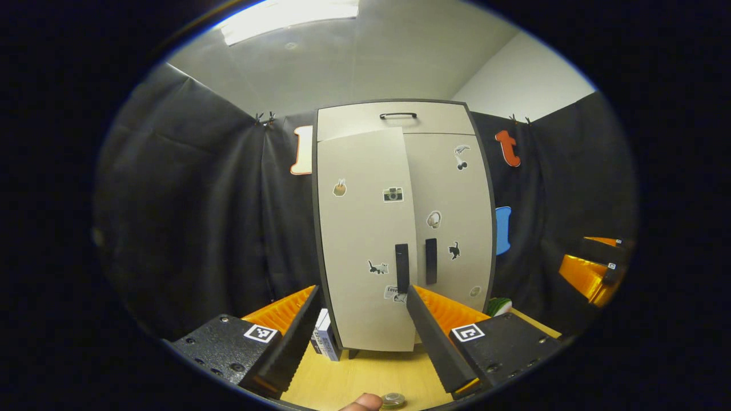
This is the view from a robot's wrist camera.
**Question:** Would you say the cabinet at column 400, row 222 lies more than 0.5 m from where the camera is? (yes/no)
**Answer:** No

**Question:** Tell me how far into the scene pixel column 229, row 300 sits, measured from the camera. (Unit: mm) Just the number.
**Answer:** 478

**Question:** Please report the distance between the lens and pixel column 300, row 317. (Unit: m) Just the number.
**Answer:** 0.093

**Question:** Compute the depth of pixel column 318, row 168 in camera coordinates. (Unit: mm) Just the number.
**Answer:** 457

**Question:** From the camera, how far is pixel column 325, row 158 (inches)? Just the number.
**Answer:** 18.0

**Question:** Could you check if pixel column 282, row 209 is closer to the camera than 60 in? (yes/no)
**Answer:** Yes

